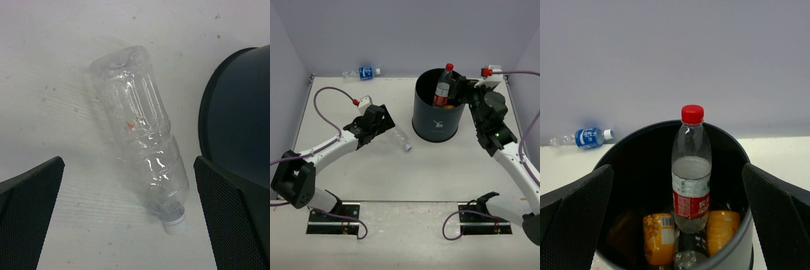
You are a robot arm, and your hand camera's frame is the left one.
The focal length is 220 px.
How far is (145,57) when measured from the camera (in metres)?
0.210

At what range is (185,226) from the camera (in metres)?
0.254

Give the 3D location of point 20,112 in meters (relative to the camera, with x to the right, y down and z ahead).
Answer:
(-0.115, -0.023, 0.220)

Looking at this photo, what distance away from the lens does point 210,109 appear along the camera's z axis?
0.946ft

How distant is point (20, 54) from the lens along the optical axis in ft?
0.713

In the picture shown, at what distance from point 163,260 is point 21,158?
8.88 inches

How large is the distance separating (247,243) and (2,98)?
23.0 centimetres

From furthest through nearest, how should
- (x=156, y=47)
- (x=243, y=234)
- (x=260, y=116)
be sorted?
(x=156, y=47), (x=260, y=116), (x=243, y=234)

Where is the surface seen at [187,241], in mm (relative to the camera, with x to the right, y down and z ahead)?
(75, 152, 309)

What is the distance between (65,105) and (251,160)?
0.212 meters

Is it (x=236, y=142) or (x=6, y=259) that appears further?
(x=236, y=142)

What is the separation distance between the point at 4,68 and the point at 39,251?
178 mm

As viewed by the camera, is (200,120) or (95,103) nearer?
(95,103)

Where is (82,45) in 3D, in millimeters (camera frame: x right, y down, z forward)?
(-57, -97, 239)

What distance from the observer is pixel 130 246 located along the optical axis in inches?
10.83

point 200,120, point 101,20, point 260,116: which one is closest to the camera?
point 260,116

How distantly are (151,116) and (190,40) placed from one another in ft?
0.477

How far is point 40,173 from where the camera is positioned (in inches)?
4.66

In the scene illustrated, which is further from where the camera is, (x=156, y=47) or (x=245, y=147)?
(x=156, y=47)

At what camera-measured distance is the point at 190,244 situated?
311 millimetres

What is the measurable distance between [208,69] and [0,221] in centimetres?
29.6

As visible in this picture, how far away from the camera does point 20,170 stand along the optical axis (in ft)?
0.734

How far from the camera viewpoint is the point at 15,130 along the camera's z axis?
0.721 ft
